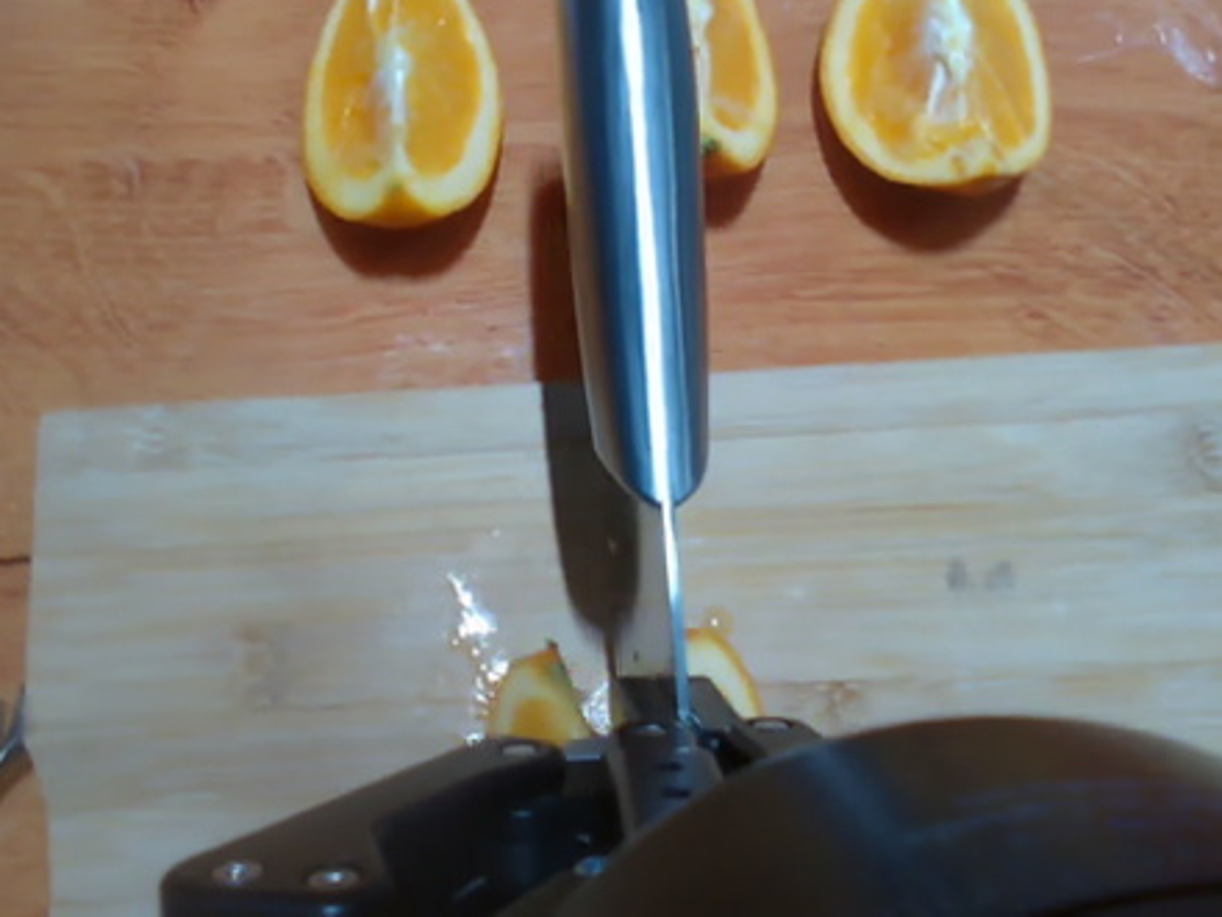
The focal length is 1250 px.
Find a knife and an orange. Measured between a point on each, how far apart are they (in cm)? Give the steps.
Knife: pixel (634, 182), depth ≈ 20.3 cm
Orange: pixel (406, 87), depth ≈ 30.4 cm
Offset across the image ≈ 5.8 cm
Depth offset = 30.4 - 20.3 = 10.1 cm
Total distance = √(offset across the image² + depth offset²) = √(5.8² + 10.1²) = 11.6 cm
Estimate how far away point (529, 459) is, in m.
0.297
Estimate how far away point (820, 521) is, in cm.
29.0
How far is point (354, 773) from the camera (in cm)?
28.0
